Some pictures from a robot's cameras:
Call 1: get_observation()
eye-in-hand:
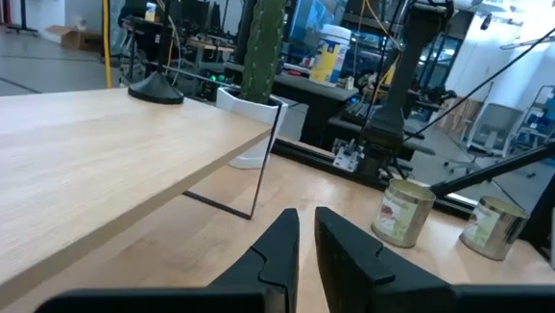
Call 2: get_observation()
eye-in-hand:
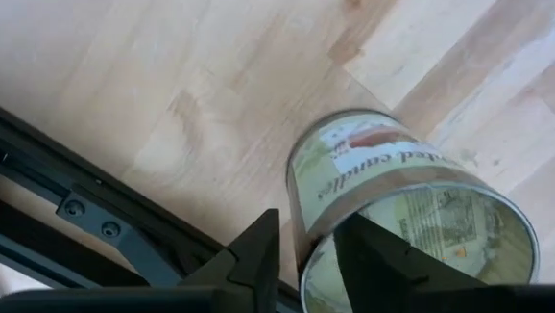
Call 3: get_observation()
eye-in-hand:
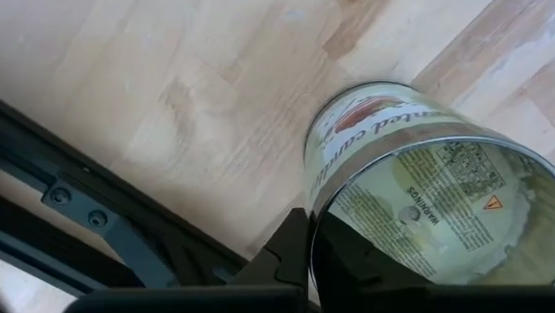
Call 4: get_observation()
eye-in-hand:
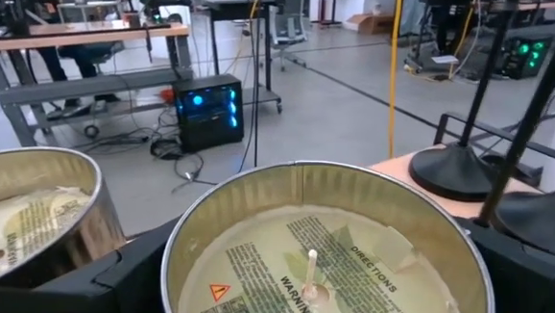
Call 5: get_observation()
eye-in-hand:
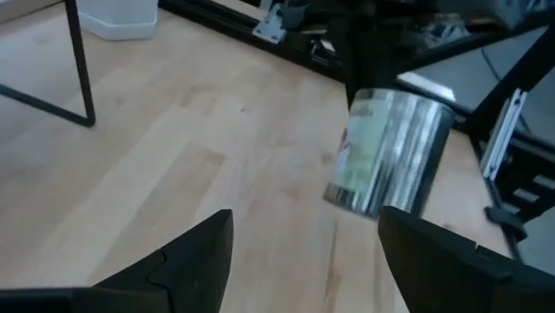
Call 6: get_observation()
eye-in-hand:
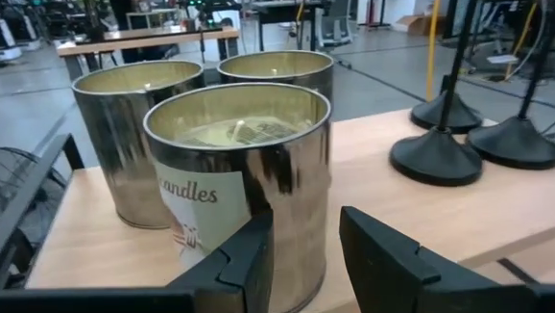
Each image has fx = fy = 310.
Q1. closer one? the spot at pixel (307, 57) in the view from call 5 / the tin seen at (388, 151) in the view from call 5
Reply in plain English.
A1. Should be the tin seen at (388, 151) in the view from call 5.

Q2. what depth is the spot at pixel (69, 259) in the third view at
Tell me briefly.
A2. Roughly 0.196 m from the viewpoint.

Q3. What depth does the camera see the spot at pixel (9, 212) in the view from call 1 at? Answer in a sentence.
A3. The camera is 0.139 m from the spot at pixel (9, 212) in the view from call 1.

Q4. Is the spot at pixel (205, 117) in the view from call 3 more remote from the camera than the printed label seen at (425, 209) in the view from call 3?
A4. Yep

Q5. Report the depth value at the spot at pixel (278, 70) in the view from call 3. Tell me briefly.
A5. Estimated at 0.160 m.

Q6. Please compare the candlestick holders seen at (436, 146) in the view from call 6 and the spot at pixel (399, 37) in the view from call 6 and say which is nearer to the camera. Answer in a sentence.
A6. That would be the candlestick holders seen at (436, 146) in the view from call 6.

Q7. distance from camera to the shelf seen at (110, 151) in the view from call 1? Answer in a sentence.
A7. The depth is 0.223 m.

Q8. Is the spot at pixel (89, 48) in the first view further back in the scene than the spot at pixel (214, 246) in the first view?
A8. Yep

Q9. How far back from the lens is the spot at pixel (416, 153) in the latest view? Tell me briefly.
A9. Roughly 0.246 m from the viewpoint.

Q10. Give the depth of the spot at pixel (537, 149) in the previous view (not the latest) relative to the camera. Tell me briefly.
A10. Close to 0.582 m.

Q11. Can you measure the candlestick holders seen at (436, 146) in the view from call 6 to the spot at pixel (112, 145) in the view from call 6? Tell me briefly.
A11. Somewhere around 0.229 m.

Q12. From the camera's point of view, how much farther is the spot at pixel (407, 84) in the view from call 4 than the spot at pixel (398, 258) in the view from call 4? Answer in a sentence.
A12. The spot at pixel (407, 84) in the view from call 4 is 3.527 m farther back.

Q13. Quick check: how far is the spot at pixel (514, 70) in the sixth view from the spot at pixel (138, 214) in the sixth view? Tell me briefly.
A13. Approximately 4.435 m.

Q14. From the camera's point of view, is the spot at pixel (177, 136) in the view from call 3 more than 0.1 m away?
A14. Yep

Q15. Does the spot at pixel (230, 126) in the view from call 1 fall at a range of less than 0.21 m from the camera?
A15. Nope

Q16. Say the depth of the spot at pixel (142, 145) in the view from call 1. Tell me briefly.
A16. Estimated at 0.247 m.

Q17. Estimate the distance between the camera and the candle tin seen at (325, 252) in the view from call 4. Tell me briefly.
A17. Roughly 0.104 m.

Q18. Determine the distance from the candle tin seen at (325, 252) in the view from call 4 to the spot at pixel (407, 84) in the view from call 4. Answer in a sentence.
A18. It's about 3.924 m.

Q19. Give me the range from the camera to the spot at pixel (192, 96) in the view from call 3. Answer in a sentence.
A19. It's about 0.164 m away.

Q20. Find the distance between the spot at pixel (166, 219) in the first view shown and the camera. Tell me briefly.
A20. 0.413 m or so.

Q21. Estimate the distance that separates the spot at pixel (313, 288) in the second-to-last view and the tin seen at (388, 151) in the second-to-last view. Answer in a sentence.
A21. That's roughly 0.145 m.

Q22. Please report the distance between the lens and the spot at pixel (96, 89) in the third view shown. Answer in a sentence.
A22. The camera is 0.162 m from the spot at pixel (96, 89) in the third view shown.

